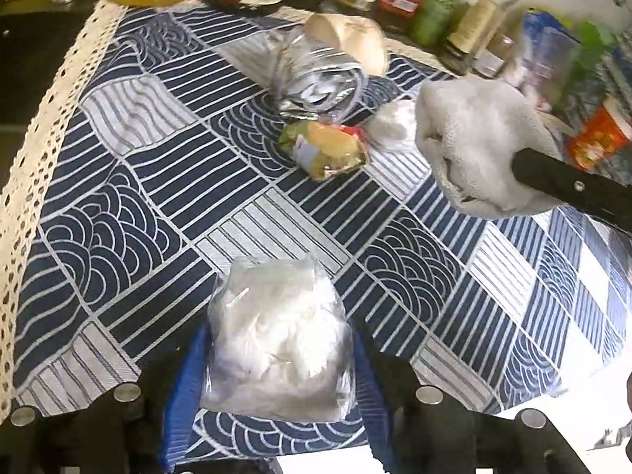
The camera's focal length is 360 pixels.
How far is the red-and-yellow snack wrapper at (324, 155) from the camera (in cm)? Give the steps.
Physical span ≈ 4.5 cm
Edges: (314, 121), (331, 178)
Apparent span = √((331 - 314)² + (178 - 121)²) = 59 px
Distance from the camera = focal length × physical span / apparent span = 360 × 4.5 / 59 = 27.5 cm
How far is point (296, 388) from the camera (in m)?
0.098
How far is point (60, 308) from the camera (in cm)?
16.8
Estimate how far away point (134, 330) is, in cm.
17.8
